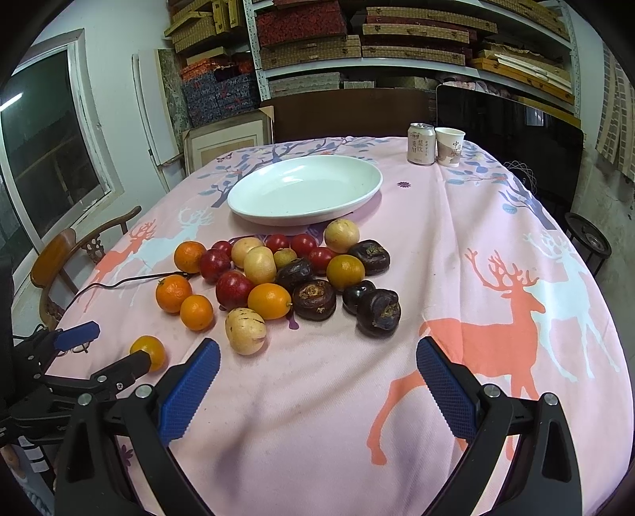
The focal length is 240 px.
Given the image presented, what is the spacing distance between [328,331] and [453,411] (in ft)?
0.499

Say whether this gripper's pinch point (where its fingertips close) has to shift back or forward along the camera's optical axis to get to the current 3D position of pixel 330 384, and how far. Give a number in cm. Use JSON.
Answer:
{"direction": "forward", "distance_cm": 4.7}

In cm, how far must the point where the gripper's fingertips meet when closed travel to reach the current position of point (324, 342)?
8.3

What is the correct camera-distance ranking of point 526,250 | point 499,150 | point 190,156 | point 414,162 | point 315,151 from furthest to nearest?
point 190,156, point 499,150, point 315,151, point 414,162, point 526,250

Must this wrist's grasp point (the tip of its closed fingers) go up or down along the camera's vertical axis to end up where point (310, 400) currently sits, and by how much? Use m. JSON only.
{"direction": "down", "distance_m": 0.061}

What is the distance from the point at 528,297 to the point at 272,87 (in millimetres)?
1466

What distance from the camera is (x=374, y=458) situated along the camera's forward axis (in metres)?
0.125

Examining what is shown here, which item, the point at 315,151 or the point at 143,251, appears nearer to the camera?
the point at 143,251

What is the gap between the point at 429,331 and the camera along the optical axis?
185mm

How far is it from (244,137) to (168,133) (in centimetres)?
57.4

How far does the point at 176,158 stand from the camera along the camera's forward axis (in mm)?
1288

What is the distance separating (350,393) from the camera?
0.164 metres

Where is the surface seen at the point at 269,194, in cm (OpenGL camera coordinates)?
(-9.1, 14.0, -42.1)

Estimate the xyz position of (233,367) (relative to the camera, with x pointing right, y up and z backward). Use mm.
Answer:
(-76, -85, -196)

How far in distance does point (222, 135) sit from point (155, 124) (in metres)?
0.478

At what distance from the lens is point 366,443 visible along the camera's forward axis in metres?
0.135

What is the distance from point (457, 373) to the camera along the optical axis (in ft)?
0.251

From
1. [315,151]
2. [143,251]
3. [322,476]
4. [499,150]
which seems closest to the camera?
[322,476]

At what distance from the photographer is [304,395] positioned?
0.563ft

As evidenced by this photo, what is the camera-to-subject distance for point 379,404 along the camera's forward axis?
0.154 m

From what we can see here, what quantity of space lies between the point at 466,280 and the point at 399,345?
0.109m

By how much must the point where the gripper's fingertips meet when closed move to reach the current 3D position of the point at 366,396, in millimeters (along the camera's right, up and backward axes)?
(33, -55, -31)

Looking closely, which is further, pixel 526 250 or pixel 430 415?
pixel 526 250

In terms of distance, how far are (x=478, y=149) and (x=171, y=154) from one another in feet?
5.442

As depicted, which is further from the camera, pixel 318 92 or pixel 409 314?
pixel 318 92

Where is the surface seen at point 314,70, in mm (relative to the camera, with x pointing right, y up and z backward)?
(-26, 1088, -992)

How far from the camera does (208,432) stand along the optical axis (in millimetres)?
150
